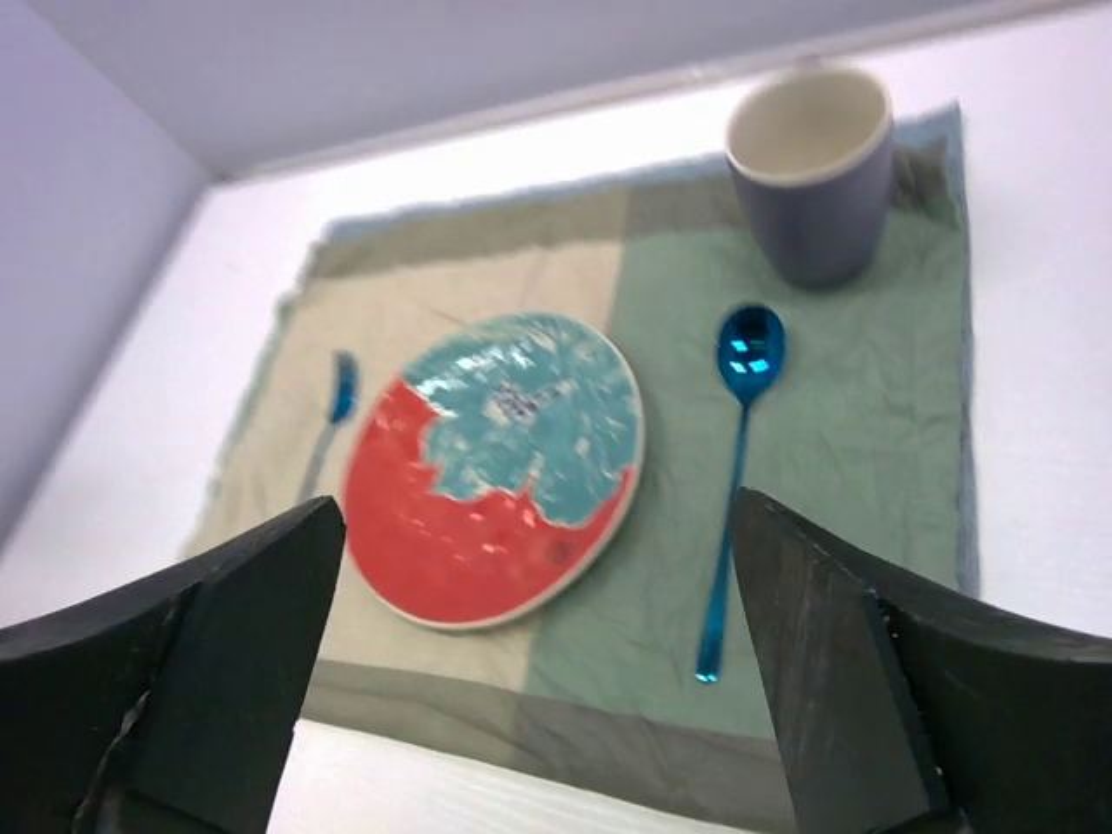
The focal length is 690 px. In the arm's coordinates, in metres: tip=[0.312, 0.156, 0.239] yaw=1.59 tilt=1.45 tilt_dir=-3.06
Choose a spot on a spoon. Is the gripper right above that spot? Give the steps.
Spoon: at (751, 337)
Where the gripper would land: (741, 689)
Gap right in the picture ≈ 0.036 m
Gap up in the picture ≈ 0.180 m
Picture right, in the arm's axes = (cos(yaw), sin(yaw)) = (cos(1.59), sin(1.59)) = (-0.019, 1.000)
Picture up, in the arm's axes = (-sin(yaw), cos(yaw)) = (-1.000, -0.019)
Move = gap right × picture right + gap up × picture up = 0.036 × (-0.019, 1.000) + 0.180 × (-1.000, -0.019) = (-0.181, 0.033) m
New position = tip + move = (0.312, 0.156) + (-0.181, 0.033) = (0.131, 0.189) m
Distance to move = √((-0.181)² + 0.033²) = 0.184 m
Lined up (within 0.02 m)? 0.184 ≥ 0.02, so no
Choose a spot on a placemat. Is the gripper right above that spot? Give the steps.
Placemat: at (581, 694)
Where the gripper would land: (741, 689)
Gap right in the picture ≈ -0.079 m
Gap up in the picture ≈ 0.004 m
Picture right, in the arm's axes = (cos(yaw), sin(yaw)) = (cos(1.59), sin(1.59)) = (-0.019, 1.000)
Picture up, in the arm's axes = (-sin(yaw), cos(yaw)) = (-1.000, -0.019)
Move = gap right × picture right + gap up × picture up = -0.079 × (-0.019, 1.000) + 0.004 × (-1.000, -0.019) = (-0.002, -0.079) m
New position = tip + move = (0.312, 0.156) + (-0.002, -0.079) = (0.310, 0.077) m
Distance to move = √((-0.002)² + (-0.079)²) = 0.079 m
Lined up (within 0.02 m)? 0.079 ≥ 0.02, so no
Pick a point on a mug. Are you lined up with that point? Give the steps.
Mug: at (808, 139)
Where the gripper would land: (741, 689)
Gap right in the picture ≈ 0.089 m
Gap up in the picture ≈ 0.254 m
Picture right, in the arm's axes = (cos(yaw), sin(yaw)) = (cos(1.59), sin(1.59)) = (-0.019, 1.000)
Picture up, in the arm's axes = (-sin(yaw), cos(yaw)) = (-1.000, -0.019)
Move = gap right × picture right + gap up × picture up = 0.089 × (-0.019, 1.000) + 0.254 × (-1.000, -0.019) = (-0.256, 0.084) m
New position = tip + move = (0.312, 0.156) + (-0.256, 0.084) = (0.056, 0.240) m
Distance to move = √((-0.256)² + 0.084²) = 0.269 m
Lined up (within 0.02 m)? 0.269 ≥ 0.02, so no
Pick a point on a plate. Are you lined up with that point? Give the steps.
Plate: at (496, 468)
Where the gripper would land: (741, 689)
Gap right in the picture ≈ -0.133 m
Gap up in the picture ≈ 0.144 m
Picture right, in the arm's axes = (cos(yaw), sin(yaw)) = (cos(1.59), sin(1.59)) = (-0.019, 1.000)
Picture up, in the arm's axes = (-sin(yaw), cos(yaw)) = (-1.000, -0.019)
Move = gap right × picture right + gap up × picture up = -0.133 × (-0.019, 1.000) + 0.144 × (-1.000, -0.019) = (-0.141, -0.136) m
New position = tip + move = (0.312, 0.156) + (-0.141, -0.136) = (0.171, 0.020) m
Distance to move = √((-0.141)² + (-0.136)²) = 0.196 m
Lined up (within 0.02 m)? 0.196 ≥ 0.02, so no
